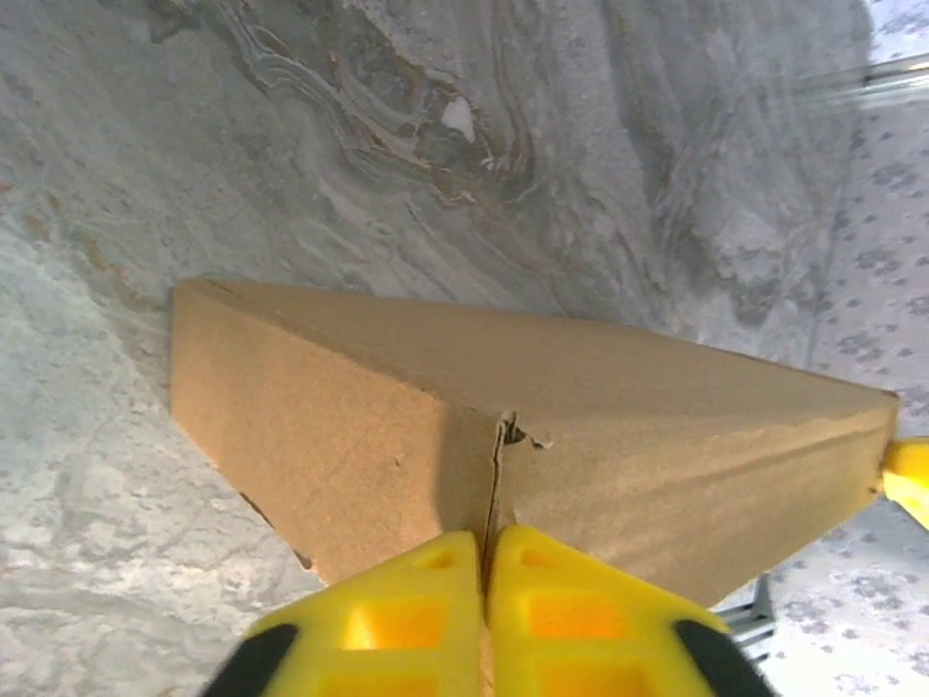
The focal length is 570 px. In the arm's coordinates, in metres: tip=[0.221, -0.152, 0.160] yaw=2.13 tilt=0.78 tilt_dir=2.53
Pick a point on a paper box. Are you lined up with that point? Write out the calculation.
Paper box: at (610, 437)
Where the gripper would land if lowered vertically: (389, 510)
Error right in the picture ≈ 0.030 m
Error up in the picture ≈ 0.016 m
Picture right, in the arm's axes = (cos(yaw), sin(yaw)) = (cos(2.13), sin(2.13)) = (-0.531, 0.848)
Picture up, in the arm's axes = (-sin(yaw), cos(yaw)) = (-0.848, -0.531)
Move = error right × picture right + error up × picture up = 0.030 × (-0.531, 0.848) + 0.016 × (-0.848, -0.531) = (-0.029, 0.017) m
Target = tip + move = (0.221, -0.152) + (-0.029, 0.017) = (0.192, -0.135) m
Distance to move = √((-0.029)² + 0.017²) = 0.034 m
Lined up (within 0.02 m)? 0.034 ≥ 0.02, so no
